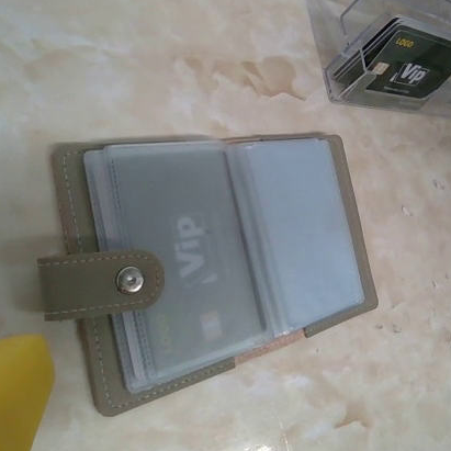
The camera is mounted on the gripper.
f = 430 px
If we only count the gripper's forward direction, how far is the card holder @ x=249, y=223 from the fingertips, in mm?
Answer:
approximately 109 mm
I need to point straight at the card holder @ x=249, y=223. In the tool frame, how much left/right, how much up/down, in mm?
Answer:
8 mm to the left / 26 mm down
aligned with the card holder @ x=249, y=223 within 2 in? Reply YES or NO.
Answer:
YES
